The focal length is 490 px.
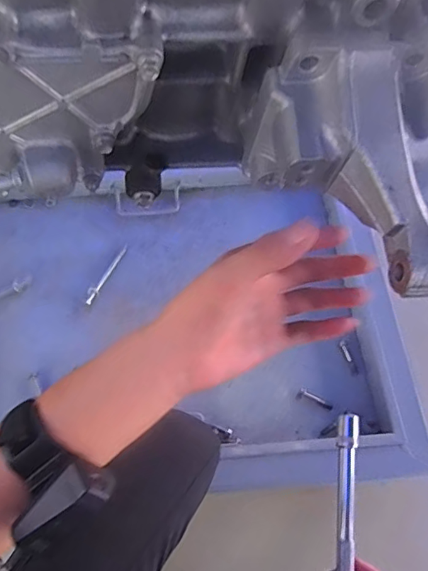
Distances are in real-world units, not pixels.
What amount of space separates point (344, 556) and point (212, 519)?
0.499 meters

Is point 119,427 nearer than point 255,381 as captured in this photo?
Yes

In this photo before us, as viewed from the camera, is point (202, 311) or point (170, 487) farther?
point (170, 487)

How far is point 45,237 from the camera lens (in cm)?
86.5

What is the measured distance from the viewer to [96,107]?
31.1 cm

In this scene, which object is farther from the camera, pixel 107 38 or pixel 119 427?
pixel 119 427

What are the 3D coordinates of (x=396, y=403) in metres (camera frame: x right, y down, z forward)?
(0.271, 0.182, 0.762)

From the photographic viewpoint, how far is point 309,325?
361 millimetres

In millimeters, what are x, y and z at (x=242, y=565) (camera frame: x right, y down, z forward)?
(44, 446, 750)

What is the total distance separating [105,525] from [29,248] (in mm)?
534

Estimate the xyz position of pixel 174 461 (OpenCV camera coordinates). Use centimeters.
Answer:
(-4.4, 19.0, 51.2)

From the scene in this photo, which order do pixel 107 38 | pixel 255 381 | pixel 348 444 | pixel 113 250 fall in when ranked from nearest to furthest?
pixel 107 38, pixel 348 444, pixel 255 381, pixel 113 250

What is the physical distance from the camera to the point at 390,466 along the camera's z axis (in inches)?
28.72

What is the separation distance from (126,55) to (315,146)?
0.371 ft

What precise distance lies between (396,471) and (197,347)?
0.550 metres

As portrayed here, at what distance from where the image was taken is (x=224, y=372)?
0.335m

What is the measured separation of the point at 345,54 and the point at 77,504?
0.289 m

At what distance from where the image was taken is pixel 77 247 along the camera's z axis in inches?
33.83

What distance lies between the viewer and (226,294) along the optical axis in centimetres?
29.5

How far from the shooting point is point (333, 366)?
2.635ft

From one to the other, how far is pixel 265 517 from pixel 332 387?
23.6 cm

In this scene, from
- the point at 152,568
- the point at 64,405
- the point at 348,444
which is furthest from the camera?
the point at 152,568

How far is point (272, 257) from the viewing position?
0.941 ft
